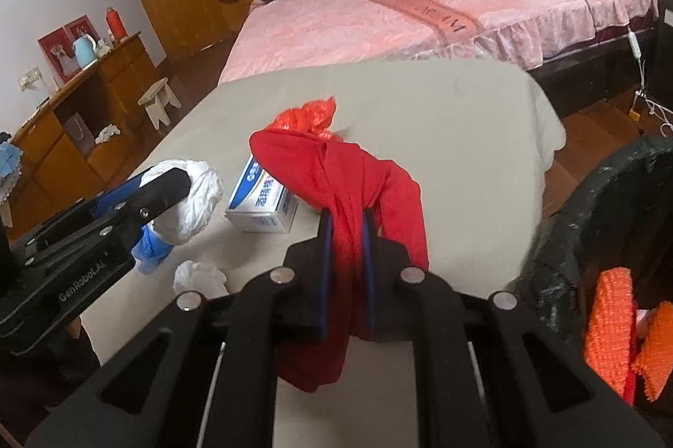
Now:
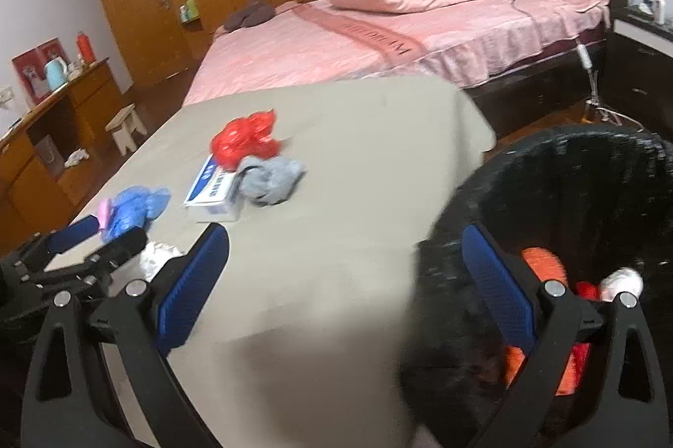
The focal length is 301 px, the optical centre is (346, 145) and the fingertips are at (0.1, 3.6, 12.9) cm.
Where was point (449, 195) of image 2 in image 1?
[539, 213]
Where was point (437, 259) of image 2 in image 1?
[541, 305]
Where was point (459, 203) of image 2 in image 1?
[561, 232]
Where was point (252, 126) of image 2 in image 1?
[309, 119]
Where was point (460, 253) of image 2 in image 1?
[567, 300]
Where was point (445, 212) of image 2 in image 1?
[546, 243]
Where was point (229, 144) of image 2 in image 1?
[281, 140]
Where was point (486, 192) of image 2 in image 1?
[586, 219]
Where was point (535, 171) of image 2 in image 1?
[626, 190]
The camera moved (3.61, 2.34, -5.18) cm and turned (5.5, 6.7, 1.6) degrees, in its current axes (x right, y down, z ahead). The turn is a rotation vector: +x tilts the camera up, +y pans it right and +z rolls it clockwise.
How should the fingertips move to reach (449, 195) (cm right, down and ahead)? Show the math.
In image 1: (539, 213)
Lens distortion: too large to triangulate
Estimated depth ≈ 26.2 cm
Right of the camera ≈ 9.4 cm
Down from the camera ≈ 4.6 cm
Offset = (right, down, depth) - fingertips = (9.4, 4.6, 26.2) - (0.1, 3.6, 12.9) = (9.3, 1.0, 13.3) cm
Is that point where the fingertips would close? no
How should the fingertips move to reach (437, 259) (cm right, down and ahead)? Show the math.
In image 1: (541, 305)
Lens distortion: too large to triangulate
Estimated depth ≈ 17.6 cm
Right of the camera ≈ 5.8 cm
Down from the camera ≈ 7.3 cm
Offset = (right, down, depth) - fingertips = (5.8, 7.3, 17.6) - (0.1, 3.6, 12.9) = (5.7, 3.7, 4.7) cm
Is that point where the fingertips would close? no
